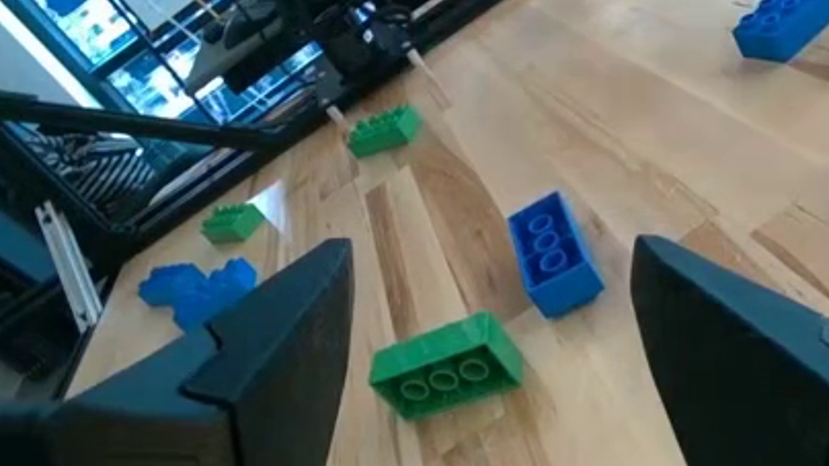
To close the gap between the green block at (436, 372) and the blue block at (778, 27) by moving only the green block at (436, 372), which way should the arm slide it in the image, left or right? right
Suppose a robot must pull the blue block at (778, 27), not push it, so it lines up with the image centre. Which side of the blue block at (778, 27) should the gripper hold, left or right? left
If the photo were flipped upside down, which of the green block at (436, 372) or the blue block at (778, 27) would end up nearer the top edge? the green block
